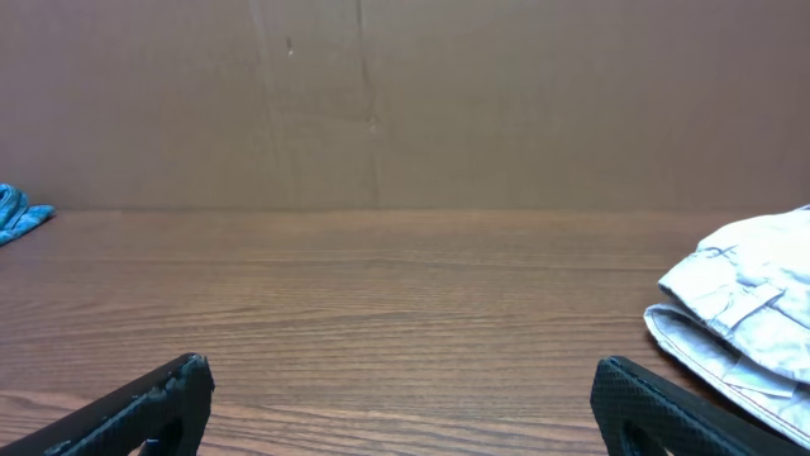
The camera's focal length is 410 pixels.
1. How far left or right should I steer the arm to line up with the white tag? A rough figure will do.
Right: 23 cm.
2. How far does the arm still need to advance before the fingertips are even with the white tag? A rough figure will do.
About 14 cm.
